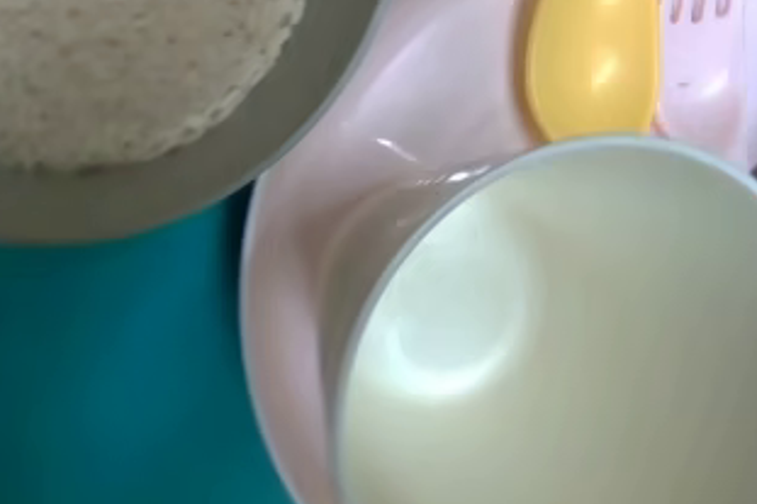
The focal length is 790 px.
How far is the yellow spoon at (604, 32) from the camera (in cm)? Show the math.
Real size: about 3.1 cm
Edges: (529, 32), (658, 32)
Size in the image = 658 - 529 = 129 px
Distance = focal length * real size / size in the image = 790 * 3.1 / 129 = 19.0 cm
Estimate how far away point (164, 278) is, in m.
0.182
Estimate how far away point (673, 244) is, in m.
0.134
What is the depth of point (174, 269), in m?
0.182
